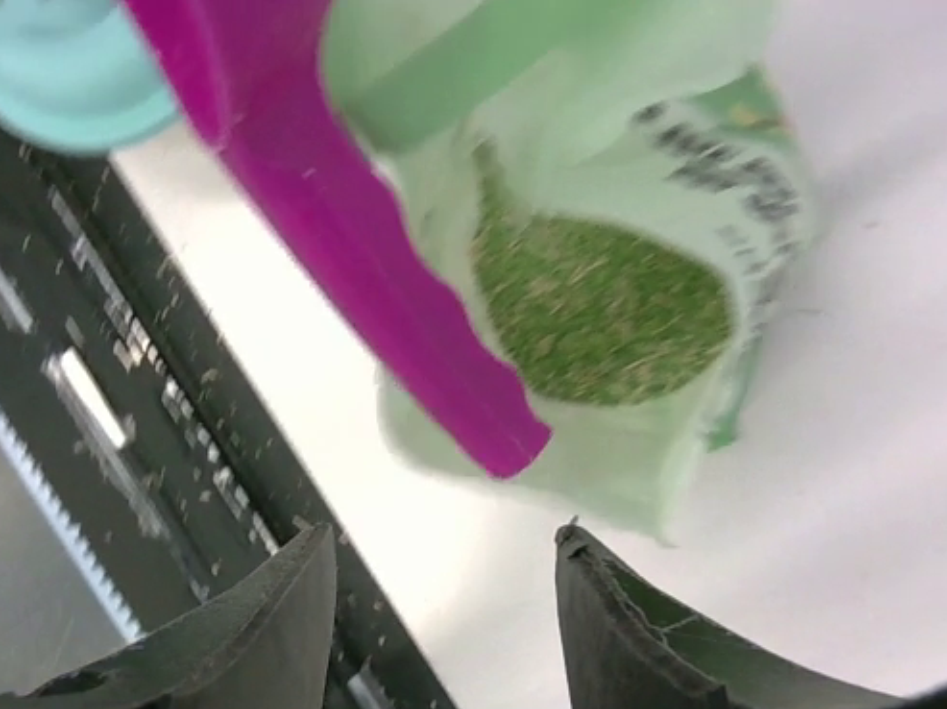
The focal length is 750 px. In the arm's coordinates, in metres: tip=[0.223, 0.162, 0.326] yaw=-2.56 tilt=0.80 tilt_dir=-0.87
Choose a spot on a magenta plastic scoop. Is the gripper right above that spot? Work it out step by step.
Magenta plastic scoop: at (235, 50)
Where the gripper would land: (511, 434)
Gap right in the picture ≈ -0.030 m
Gap up in the picture ≈ 0.084 m
Picture right, in the arm's axes = (cos(yaw), sin(yaw)) = (cos(-2.56), sin(-2.56)) = (-0.836, -0.549)
Picture up, in the arm's axes = (-sin(yaw), cos(yaw)) = (0.549, -0.836)
Move = gap right × picture right + gap up × picture up = -0.030 × (-0.836, -0.549) + 0.084 × (0.549, -0.836) = (0.071, -0.054) m
Target = tip + move = (0.223, 0.162) + (0.071, -0.054) = (0.294, 0.108) m
Length of the move = √(0.071² + (-0.054)²) = 0.089 m
Lined up (within 0.02 m)? 0.089 ≥ 0.02, so no
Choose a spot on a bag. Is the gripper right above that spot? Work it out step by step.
Bag: at (584, 154)
Where the gripper would land: (511, 434)
Gap right in the picture ≈ 0.031 m
Gap up in the picture ≈ 0.096 m
Picture right, in the arm's axes = (cos(yaw), sin(yaw)) = (cos(-2.56), sin(-2.56)) = (-0.836, -0.549)
Picture up, in the arm's axes = (-sin(yaw), cos(yaw)) = (0.549, -0.836)
Move = gap right × picture right + gap up × picture up = 0.031 × (-0.836, -0.549) + 0.096 × (0.549, -0.836) = (0.027, -0.097) m
Target = tip + move = (0.223, 0.162) + (0.027, -0.097) = (0.250, 0.065) m
Length of the move = √(0.027² + (-0.097)²) = 0.101 m
Lined up (within 0.02 m)? 0.101 ≥ 0.02, so no
